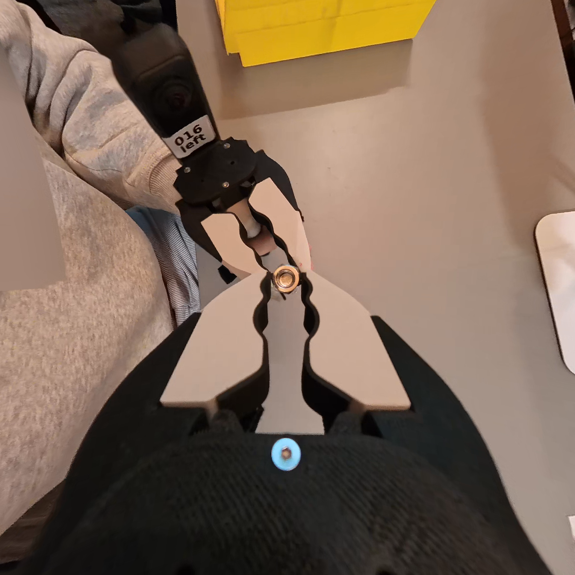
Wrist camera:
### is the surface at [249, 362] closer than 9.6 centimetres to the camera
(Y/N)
Y

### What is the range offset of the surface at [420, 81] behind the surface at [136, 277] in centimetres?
7.7

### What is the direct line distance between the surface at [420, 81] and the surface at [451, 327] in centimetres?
36.8

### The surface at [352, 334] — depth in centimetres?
8.7

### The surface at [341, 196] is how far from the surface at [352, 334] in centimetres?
30.4

